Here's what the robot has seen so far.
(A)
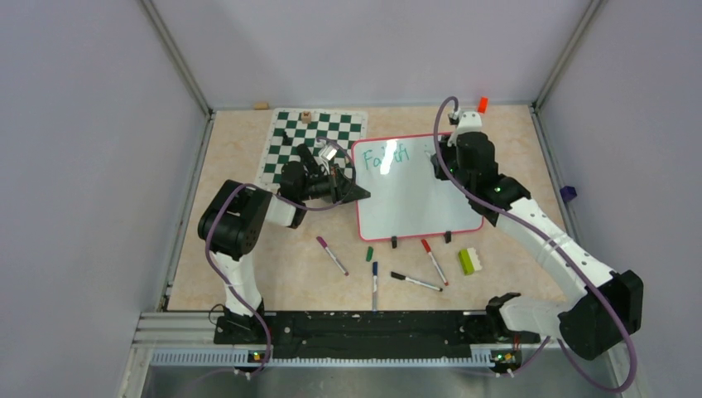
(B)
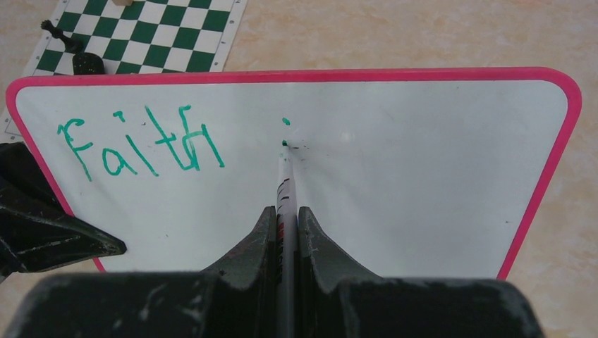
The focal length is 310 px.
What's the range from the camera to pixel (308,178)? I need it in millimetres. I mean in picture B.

Roughly 202 mm from the viewpoint.

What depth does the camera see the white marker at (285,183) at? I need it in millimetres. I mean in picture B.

The white marker at (285,183) sits about 161 mm away.

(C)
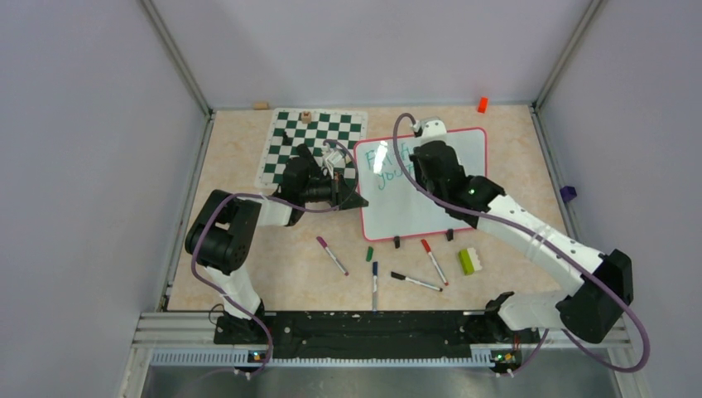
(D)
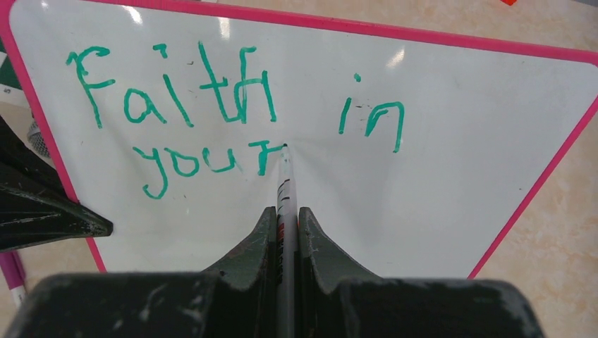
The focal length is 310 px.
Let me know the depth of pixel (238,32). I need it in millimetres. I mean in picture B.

Around 452 mm.

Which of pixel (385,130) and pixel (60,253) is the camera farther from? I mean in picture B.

Pixel (60,253) is the more distant one.

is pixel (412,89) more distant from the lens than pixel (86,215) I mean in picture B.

Nope.

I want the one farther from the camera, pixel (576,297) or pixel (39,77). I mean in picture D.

Pixel (576,297) sits farther back.

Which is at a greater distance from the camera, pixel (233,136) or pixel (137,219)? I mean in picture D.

pixel (137,219)

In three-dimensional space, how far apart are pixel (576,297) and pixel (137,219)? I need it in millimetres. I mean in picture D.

Close to 507 mm.

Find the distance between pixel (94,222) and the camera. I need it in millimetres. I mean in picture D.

Approximately 229 mm.

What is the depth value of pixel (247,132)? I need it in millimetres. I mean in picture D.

Looks like 197 mm.

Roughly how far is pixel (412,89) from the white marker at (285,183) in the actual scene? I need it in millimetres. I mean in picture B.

Looks like 83 mm.

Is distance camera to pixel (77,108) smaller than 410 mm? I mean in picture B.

Yep.

